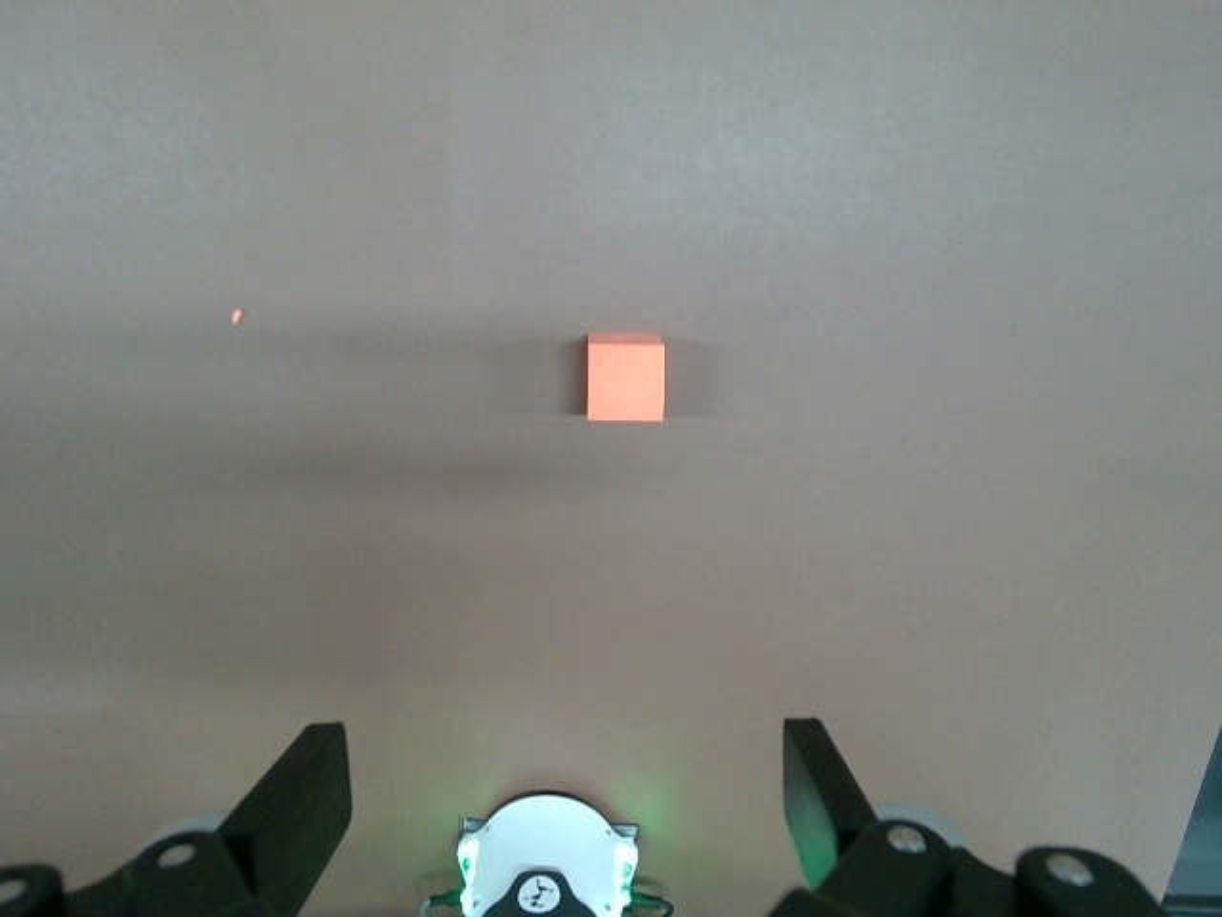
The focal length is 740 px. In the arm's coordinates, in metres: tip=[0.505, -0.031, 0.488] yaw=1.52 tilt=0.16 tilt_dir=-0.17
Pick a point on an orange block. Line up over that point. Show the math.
Orange block: at (625, 375)
Where the gripper would land: (606, 386)
Error right in the image ≈ 0.015 m
Error up in the image ≈ 0.009 m
Image right, in the arm's axes = (cos(yaw), sin(yaw)) = (cos(1.52), sin(1.52)) = (0.051, 0.999)
Image up, in the arm's axes = (-sin(yaw), cos(yaw)) = (-0.999, 0.051)
Move = error right × image right + error up × image up = 0.015 × (0.051, 0.999) + 0.009 × (-0.999, 0.051) = (-0.008, 0.015) m
Target = tip + move = (0.505, -0.031) + (-0.008, 0.015) = (0.497, -0.016) m
Length of the move = √((-0.008)² + 0.015²) = 0.017 m
Lined up already (within 0.02 m)? 0.017 < 0.02, so yes
